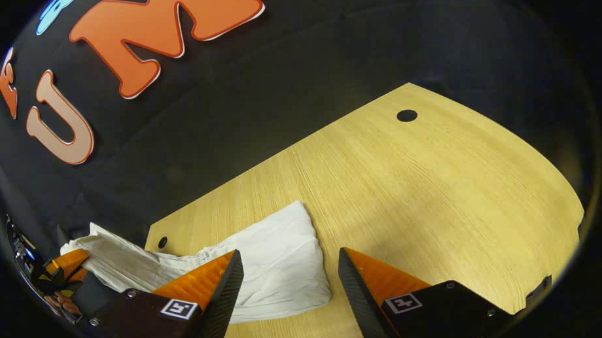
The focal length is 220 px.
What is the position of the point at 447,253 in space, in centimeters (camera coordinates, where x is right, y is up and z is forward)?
(22.2, -14.3, 23.3)

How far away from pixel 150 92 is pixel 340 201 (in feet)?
1.57

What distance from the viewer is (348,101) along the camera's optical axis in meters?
0.53

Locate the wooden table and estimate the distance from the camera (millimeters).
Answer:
(419, 184), 338 millimeters

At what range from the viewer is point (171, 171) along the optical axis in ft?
1.70

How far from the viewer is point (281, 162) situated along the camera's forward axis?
57.4 cm

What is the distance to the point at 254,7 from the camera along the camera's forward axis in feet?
0.92

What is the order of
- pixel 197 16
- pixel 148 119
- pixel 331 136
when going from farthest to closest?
pixel 331 136, pixel 148 119, pixel 197 16

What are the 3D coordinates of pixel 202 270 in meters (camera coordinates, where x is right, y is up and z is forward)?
(-0.060, -0.073, 0.106)

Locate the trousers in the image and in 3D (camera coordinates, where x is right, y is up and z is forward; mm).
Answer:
(269, 263), at (-51, -187, 327)

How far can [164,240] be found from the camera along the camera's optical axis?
56.3 centimetres

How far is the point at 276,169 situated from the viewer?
561 millimetres

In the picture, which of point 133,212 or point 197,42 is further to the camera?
point 133,212

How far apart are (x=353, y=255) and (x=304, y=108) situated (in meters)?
0.45

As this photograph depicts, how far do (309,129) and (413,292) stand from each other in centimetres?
53.6

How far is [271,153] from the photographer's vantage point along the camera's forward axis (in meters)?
0.59

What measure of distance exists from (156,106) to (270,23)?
32.0cm

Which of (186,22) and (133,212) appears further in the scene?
(133,212)

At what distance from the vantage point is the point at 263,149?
0.57 meters
